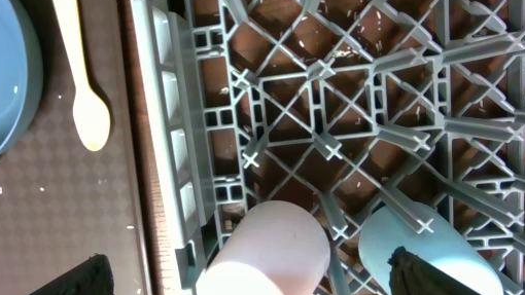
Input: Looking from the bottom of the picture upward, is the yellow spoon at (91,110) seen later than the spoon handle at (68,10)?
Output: no
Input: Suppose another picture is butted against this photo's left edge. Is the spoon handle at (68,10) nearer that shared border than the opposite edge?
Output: yes
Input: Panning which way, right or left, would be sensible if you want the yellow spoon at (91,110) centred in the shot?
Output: left
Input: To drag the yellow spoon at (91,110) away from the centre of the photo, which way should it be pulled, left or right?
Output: left
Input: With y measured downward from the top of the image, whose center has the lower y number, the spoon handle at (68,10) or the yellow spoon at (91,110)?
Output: the spoon handle
